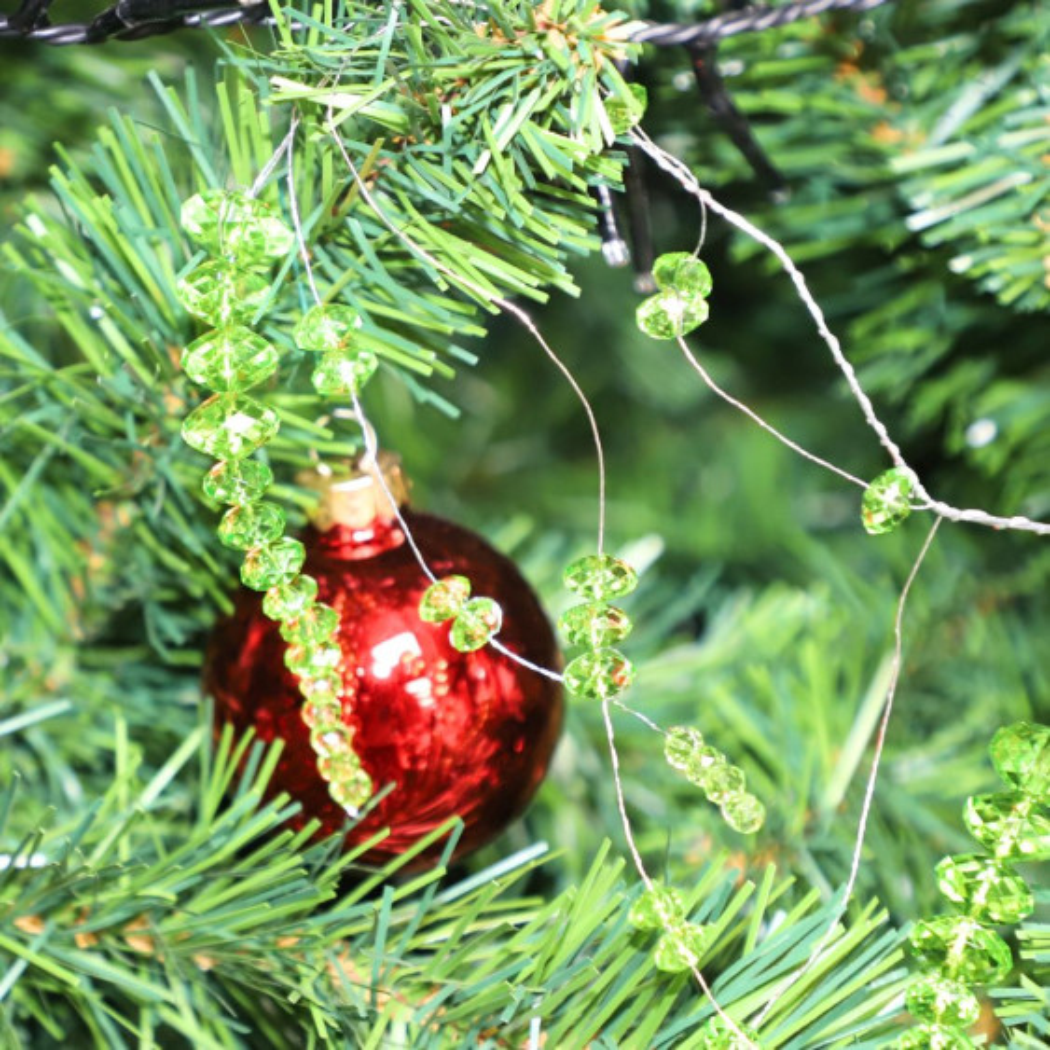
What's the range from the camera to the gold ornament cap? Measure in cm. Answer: 23.3 cm
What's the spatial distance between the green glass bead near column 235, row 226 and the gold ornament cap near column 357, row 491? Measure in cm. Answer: 3.9 cm
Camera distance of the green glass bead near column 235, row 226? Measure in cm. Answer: 20.6 cm
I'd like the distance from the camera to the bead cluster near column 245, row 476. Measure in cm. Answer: 20.9 cm
